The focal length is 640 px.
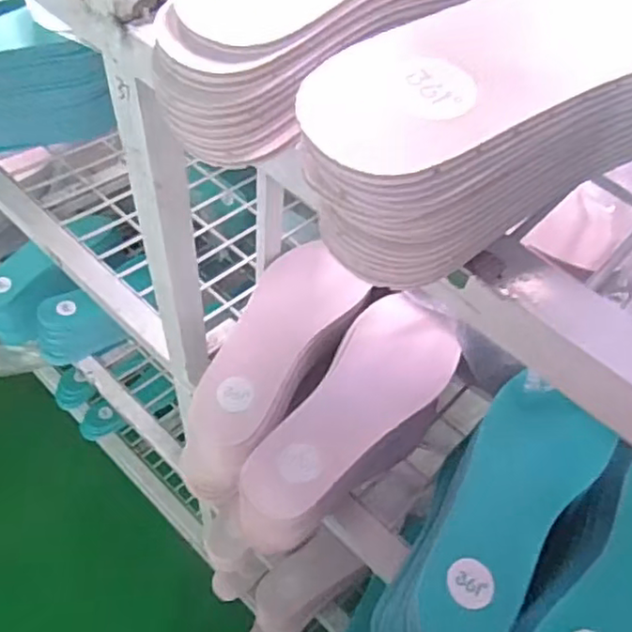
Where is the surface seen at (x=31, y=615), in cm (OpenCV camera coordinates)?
(-68.9, 72.5, 153.3)

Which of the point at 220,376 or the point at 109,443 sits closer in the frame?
the point at 220,376

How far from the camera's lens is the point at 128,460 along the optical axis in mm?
1201

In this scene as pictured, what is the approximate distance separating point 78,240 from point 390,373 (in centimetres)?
35.3

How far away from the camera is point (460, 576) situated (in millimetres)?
366

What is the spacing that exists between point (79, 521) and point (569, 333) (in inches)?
64.79

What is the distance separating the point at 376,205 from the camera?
0.180 meters

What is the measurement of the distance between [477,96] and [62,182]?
0.612 meters

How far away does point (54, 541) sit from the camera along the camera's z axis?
1.589 meters

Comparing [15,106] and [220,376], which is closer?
[220,376]

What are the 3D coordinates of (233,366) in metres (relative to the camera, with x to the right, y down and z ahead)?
(-0.061, 0.037, 0.466)

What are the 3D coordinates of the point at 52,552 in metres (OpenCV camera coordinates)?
(-0.660, 0.592, 1.583)

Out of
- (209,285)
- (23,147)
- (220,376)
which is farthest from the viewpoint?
(23,147)

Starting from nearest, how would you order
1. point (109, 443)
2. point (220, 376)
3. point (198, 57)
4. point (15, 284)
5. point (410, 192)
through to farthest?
point (410, 192), point (198, 57), point (220, 376), point (15, 284), point (109, 443)

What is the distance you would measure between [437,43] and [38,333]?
32.61 inches

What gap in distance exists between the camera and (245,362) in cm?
46.9

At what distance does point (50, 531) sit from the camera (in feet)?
5.207

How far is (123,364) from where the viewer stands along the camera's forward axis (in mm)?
950

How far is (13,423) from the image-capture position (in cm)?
160.3

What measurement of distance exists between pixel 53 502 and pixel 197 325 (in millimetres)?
1333

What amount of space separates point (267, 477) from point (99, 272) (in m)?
0.305

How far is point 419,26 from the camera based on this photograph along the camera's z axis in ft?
0.662

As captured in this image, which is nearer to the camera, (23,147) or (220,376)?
(220,376)
